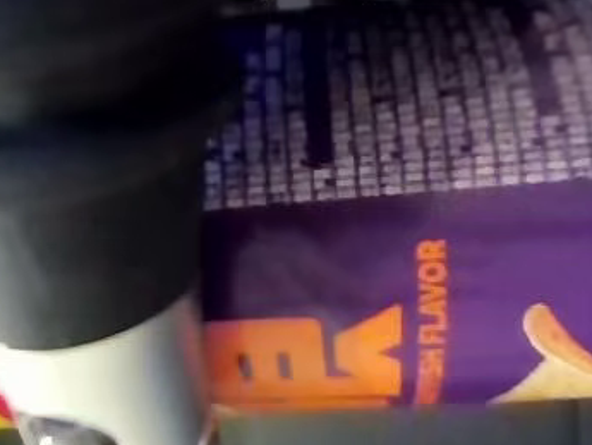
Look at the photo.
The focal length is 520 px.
Distance from the spot at 354,339 to the spot at 541,18 (mm)? Tell me briefly.
Answer:
Looks like 54 millimetres.
Distance from the spot at 524,14 to the spot at 464,320 (mm)? Tell me briefly.
Answer:
Looks like 45 millimetres.
Distance from the spot at 292,329 to the spot at 404,138 (mm)? Tell me briefly.
Answer:
Looks like 31 millimetres.
What distance separates the spot at 524,14 from the camera (mm)? Tell me briefly.
Answer:
78 millimetres or so.
Let me know the depth of the spot at 404,138. [mm] Tell me briefly.
Answer:
Close to 72 millimetres.
